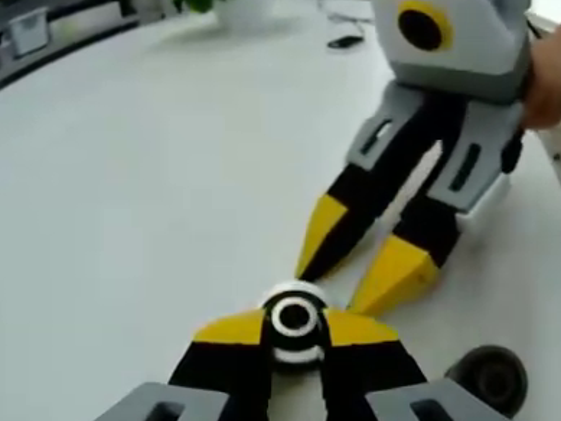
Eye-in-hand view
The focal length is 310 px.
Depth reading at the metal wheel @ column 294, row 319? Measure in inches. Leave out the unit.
5.0
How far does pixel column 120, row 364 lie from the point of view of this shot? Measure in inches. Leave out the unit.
5.0
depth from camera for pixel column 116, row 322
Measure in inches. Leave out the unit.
5.6
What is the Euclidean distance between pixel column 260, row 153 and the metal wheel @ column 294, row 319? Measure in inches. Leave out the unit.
6.3
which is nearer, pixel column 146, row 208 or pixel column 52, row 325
pixel column 52, row 325
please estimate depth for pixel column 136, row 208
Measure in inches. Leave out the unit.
8.2
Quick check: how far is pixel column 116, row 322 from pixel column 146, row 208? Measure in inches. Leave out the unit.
3.6
